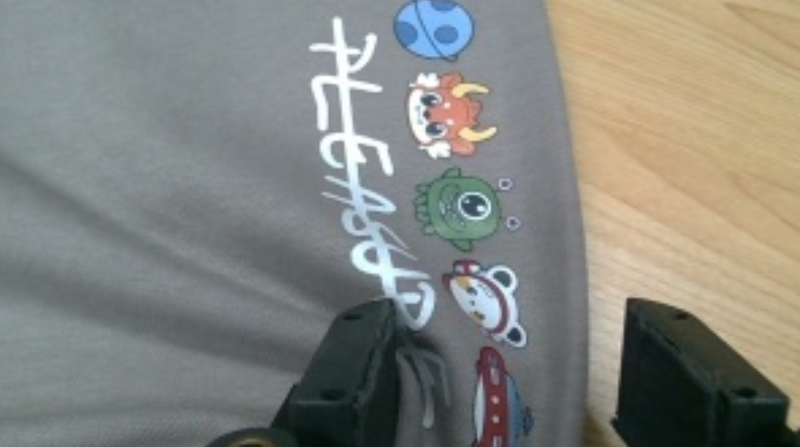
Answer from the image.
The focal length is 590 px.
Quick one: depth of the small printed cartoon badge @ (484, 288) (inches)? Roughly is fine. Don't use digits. four inches
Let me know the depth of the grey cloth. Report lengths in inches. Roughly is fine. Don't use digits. four inches
